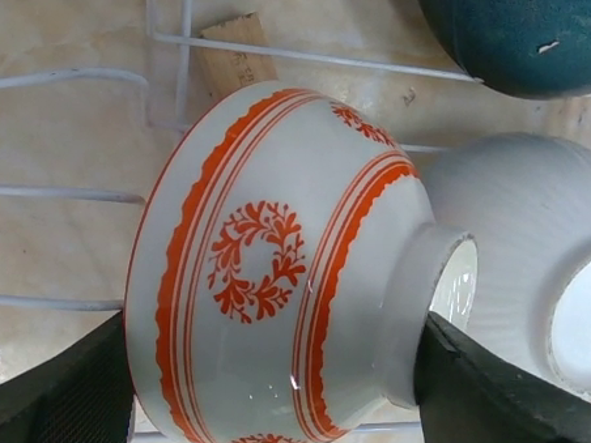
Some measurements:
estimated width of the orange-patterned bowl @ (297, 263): 69 millimetres.
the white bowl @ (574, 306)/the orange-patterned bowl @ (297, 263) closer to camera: The orange-patterned bowl.
